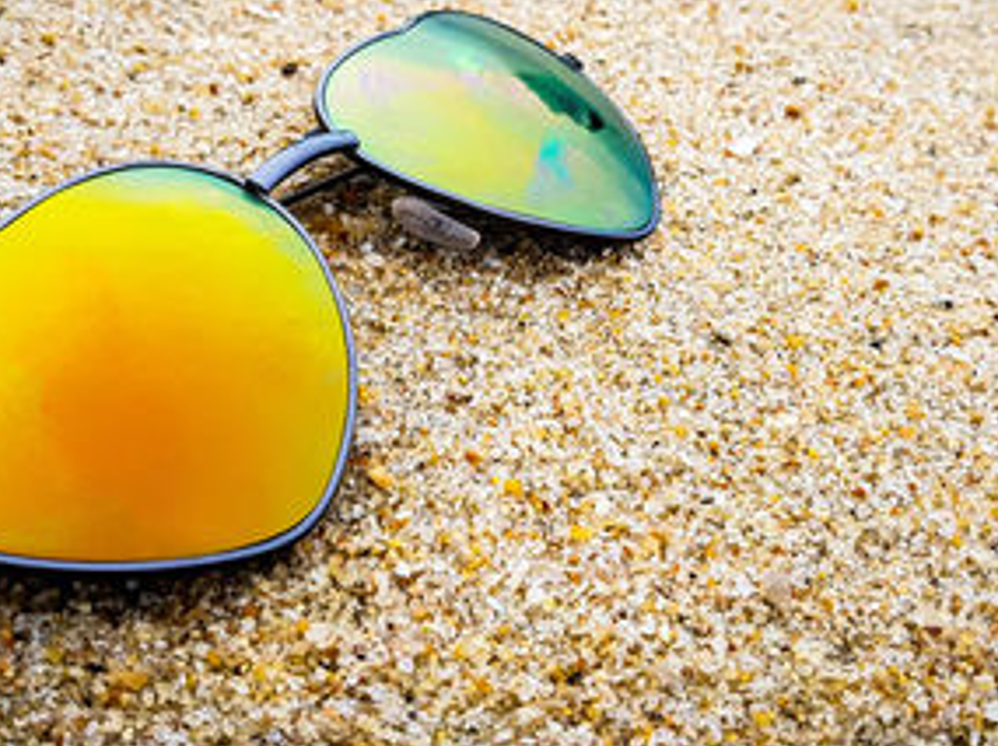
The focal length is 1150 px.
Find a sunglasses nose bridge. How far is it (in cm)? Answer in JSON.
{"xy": [299, 159], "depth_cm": 16.2}
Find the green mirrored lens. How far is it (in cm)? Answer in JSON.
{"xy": [491, 124], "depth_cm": 18.2}
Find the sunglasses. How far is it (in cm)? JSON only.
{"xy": [183, 320], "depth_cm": 14.3}
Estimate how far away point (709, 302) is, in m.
0.18
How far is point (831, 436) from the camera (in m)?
0.17
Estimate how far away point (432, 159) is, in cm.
17.4
